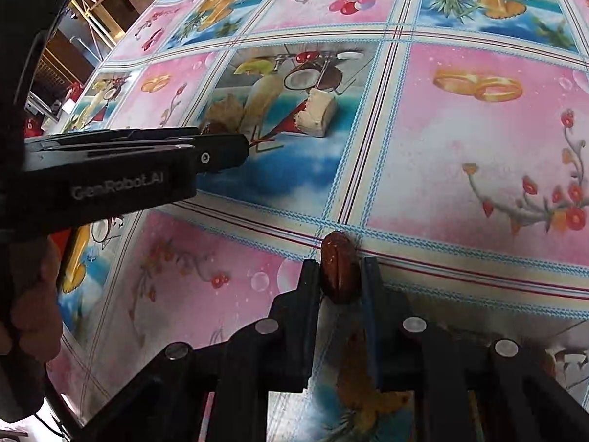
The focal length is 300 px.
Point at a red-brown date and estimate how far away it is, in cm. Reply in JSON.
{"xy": [339, 272], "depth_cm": 11.8}
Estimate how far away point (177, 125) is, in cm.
21.0
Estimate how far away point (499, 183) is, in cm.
12.9
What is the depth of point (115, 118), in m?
0.255
